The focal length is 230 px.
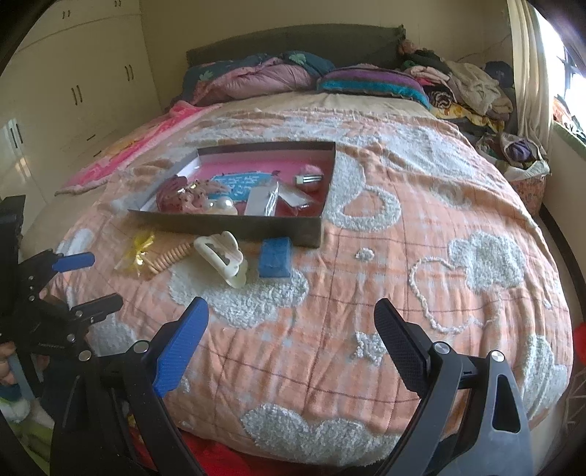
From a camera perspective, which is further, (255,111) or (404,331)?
(255,111)

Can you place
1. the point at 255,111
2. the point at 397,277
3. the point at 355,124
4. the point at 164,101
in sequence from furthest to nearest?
the point at 164,101, the point at 255,111, the point at 355,124, the point at 397,277

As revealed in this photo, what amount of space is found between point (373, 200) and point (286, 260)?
15.6 centimetres

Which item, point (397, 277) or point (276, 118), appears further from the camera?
point (276, 118)

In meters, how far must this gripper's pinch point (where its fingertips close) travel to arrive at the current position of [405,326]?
0.067

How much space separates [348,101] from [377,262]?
3.076 ft

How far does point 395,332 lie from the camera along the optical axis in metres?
0.088

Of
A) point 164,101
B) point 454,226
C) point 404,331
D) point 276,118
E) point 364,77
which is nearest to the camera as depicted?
point 404,331

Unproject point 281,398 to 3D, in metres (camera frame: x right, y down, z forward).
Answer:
(-0.008, 0.131, 0.152)

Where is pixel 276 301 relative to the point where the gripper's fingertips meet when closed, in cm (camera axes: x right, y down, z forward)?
(-1.5, 2.3, 8.2)

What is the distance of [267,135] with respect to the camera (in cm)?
54.6

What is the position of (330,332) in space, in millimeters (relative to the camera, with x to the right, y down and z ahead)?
(34, 80, 182)

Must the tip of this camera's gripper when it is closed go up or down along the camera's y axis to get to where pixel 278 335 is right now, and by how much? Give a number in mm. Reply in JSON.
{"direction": "down", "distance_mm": 48}

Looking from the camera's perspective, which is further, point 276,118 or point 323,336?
point 276,118

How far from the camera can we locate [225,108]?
104.5cm

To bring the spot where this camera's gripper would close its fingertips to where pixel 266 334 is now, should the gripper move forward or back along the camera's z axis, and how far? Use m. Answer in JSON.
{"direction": "forward", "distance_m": 0.059}

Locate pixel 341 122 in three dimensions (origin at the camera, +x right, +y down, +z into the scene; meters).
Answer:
(0.148, -0.347, 0.589)

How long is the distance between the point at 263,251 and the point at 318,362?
120 millimetres

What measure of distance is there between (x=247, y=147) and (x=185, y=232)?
0.228 meters

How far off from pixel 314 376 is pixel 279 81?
145.5 centimetres

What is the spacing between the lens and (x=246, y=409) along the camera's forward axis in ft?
0.494

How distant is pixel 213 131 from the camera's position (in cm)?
65.3

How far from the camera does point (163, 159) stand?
1.600 feet

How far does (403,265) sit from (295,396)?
16.5 cm

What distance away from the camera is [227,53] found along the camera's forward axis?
1.581 m

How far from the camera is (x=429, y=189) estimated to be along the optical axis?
302 millimetres

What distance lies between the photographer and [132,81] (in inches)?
65.43
